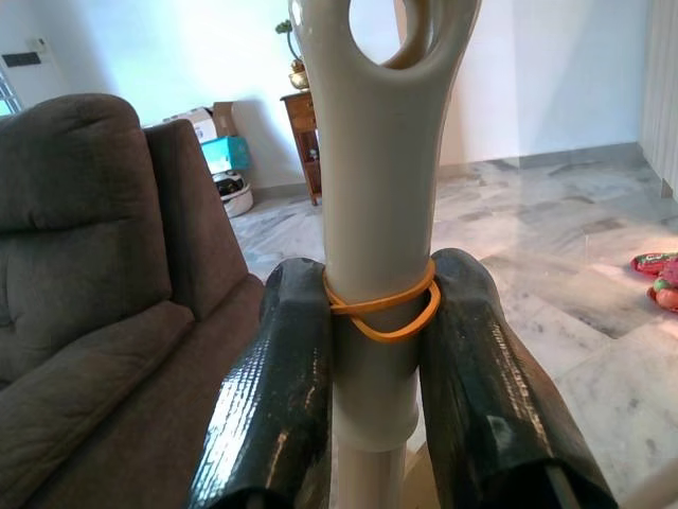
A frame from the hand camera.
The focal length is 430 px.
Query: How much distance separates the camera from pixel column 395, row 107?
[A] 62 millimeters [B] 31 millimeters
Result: A
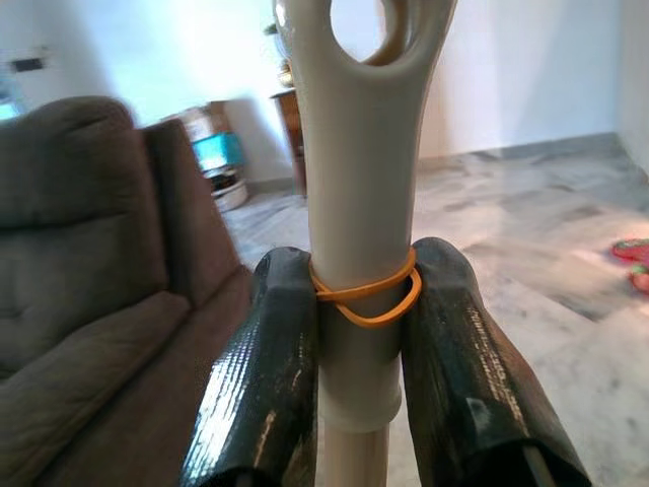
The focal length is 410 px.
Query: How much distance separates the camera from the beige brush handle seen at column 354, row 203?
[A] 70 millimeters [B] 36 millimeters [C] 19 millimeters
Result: A
